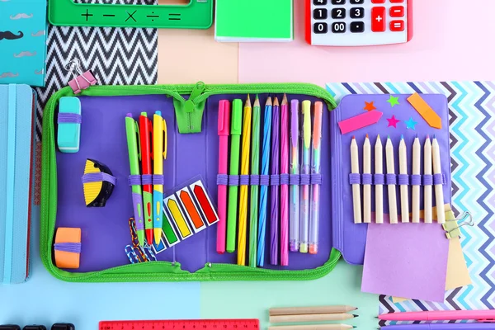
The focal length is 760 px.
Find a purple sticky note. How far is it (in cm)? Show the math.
Position in the image: (406, 261)
Edge pixels: (365, 253), (446, 268)
Apparent size = √((446 - 365)² + (268 - 253)²) = 82 px
True size ≈ 8.1 cm
Depth = focal length × true size / apparent size = 760 × 8.1 / 82 = 75.1 cm
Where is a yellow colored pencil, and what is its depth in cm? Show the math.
Position in the image: (244, 187)
Edge pixels: (241, 263), (247, 95)
Apparent size = √((247 - 241)² + (263 - 95)²) = 168 px
True size ≈ 16.3 cm
Depth = focal length × true size / apparent size = 760 × 16.3 / 168 = 73.7 cm
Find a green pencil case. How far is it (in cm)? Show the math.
Position in the image: (176, 172)
Edge pixels: (43, 181), (330, 189)
Apparent size = √((330 - 43)² + (189 - 181)²) = 287 px
True size ≈ 28.2 cm
Depth = focal length × true size / apparent size = 760 × 28.2 / 287 = 74.7 cm
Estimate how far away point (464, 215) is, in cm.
75.5
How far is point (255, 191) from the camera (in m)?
0.739
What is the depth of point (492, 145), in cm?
77.3
